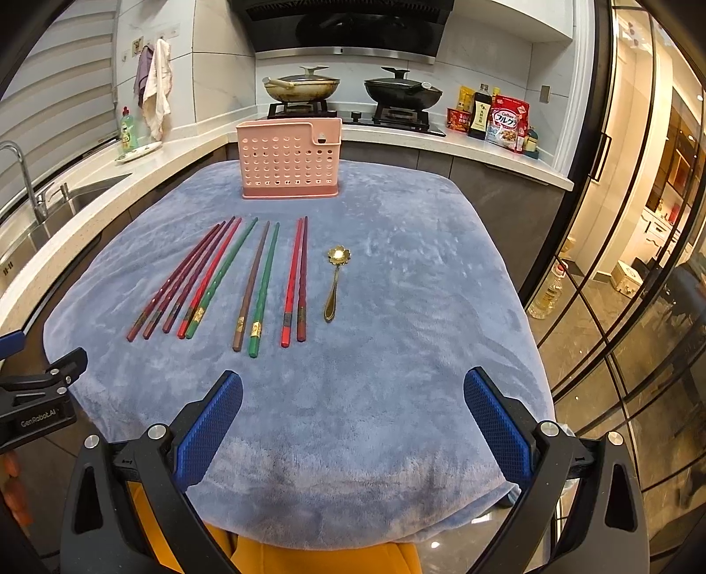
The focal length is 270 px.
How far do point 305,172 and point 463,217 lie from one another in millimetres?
306

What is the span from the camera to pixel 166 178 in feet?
1.76

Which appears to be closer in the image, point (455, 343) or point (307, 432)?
point (307, 432)

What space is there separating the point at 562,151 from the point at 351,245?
3.578ft

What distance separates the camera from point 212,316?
0.27m

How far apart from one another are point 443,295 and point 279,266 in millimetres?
208

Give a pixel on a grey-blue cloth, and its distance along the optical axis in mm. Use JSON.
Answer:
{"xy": [419, 309], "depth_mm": 303}

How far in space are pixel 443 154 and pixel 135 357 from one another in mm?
963

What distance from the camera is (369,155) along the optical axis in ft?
2.74

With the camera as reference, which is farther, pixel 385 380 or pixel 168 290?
pixel 168 290

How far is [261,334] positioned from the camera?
0.26m

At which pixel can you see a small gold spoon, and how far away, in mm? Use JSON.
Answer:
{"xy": [333, 282], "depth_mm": 325}

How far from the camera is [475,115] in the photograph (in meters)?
0.91

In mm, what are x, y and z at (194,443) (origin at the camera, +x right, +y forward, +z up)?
(-50, 66, -46)

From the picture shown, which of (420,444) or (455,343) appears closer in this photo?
(420,444)

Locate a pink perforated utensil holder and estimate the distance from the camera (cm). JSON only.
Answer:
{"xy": [288, 158], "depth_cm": 42.7}

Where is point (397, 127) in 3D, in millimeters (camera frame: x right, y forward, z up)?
(153, 839, 605)

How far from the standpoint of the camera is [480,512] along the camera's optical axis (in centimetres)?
15.1

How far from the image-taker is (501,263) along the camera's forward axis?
0.39 m

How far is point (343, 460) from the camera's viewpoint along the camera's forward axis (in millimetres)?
182
